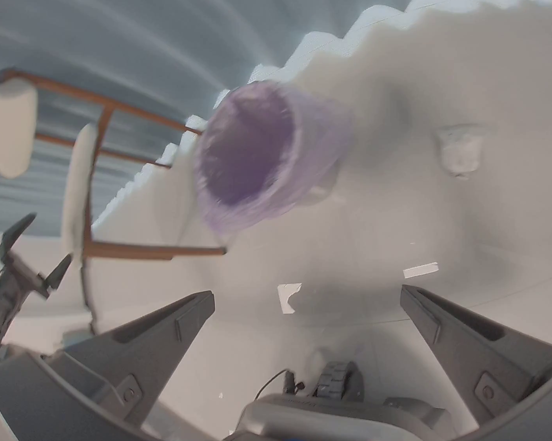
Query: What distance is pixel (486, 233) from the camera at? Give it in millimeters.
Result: About 270 millimeters.
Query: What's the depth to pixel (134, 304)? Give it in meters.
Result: The camera is 1.227 meters from pixel (134, 304).
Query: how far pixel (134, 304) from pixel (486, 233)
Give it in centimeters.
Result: I get 177.1 centimeters.
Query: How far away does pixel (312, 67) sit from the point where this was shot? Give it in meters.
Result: Maybe 0.501 meters.
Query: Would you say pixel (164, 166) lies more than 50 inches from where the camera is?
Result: no
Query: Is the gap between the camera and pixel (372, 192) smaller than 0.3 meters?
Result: no
